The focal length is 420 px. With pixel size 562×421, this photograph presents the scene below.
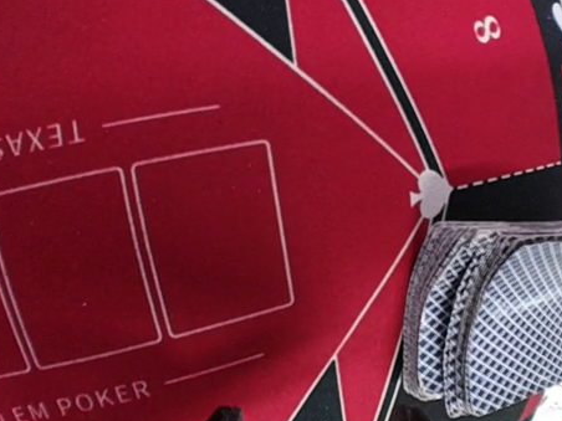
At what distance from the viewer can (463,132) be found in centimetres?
13.0

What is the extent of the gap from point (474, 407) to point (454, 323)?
31mm

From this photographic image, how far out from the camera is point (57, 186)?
9.1 centimetres

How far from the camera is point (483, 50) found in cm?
12.9

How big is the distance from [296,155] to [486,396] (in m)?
0.096

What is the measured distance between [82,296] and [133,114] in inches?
1.79

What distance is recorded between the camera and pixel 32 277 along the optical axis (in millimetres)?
91

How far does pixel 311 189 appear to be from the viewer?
0.371 feet

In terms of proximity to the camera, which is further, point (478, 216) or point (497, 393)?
point (478, 216)

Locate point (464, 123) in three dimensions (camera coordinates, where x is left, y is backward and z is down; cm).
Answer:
(-6.0, -12.9, -2.9)

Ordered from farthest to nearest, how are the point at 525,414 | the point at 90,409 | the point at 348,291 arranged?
the point at 525,414, the point at 348,291, the point at 90,409

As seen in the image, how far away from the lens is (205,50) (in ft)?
0.323

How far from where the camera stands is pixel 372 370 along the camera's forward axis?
129 millimetres

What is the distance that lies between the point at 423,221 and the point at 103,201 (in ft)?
0.306

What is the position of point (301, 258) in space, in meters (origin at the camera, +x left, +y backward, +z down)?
(-0.006, -0.115, 0.013)

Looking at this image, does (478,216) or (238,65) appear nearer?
(238,65)

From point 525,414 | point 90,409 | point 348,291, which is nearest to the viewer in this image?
point 90,409

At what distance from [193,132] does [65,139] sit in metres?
0.031

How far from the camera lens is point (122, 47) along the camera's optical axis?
0.300 feet

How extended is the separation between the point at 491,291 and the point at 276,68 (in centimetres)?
8.6

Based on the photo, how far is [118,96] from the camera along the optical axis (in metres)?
0.093

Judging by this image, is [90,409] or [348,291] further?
[348,291]

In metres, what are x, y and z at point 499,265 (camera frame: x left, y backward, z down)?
(-0.061, -0.108, 0.016)
